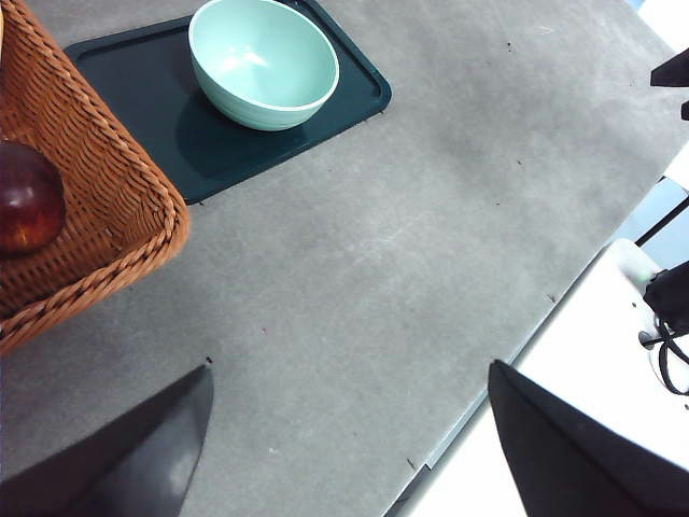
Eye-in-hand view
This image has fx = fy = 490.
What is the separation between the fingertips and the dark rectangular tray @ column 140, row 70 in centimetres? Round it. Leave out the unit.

38

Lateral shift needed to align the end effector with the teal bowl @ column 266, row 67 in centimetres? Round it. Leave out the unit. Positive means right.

-8

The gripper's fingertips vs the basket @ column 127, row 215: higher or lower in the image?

lower

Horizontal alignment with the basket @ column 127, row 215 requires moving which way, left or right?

left

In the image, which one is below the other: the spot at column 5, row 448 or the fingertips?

the spot at column 5, row 448

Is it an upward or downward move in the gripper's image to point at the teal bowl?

up

